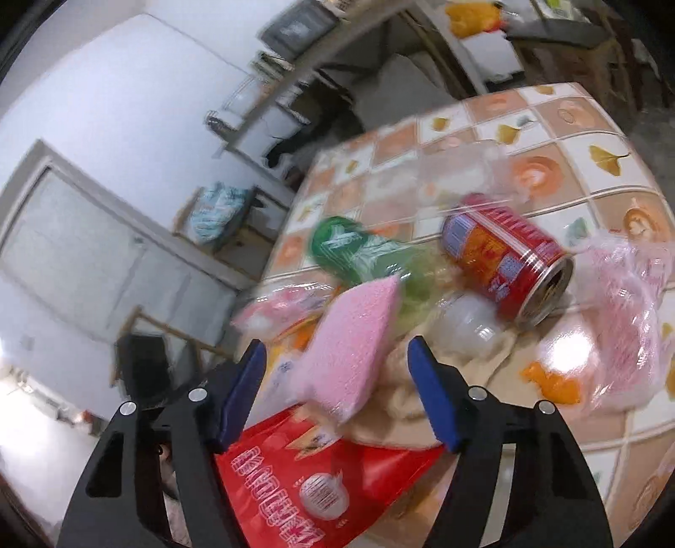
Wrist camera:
Query: Seen from the camera, which is farther off, the green bottle near (x=362, y=252) or the red can near (x=506, y=256)?
Result: the green bottle
Query: the depth at the beige cloth near (x=405, y=404)?
Result: 5.0 inches
Query: Camera distance of the spot at (x=222, y=225)?
Result: 54.9 inches
Query: What's the straight distance from the spot at (x=514, y=179) over to the beige cloth near (x=405, y=404)?
Result: 9.6 inches
Query: If I'm looking through this camera, how far away is the red packet near (x=320, y=472)?
Result: 5.1 inches
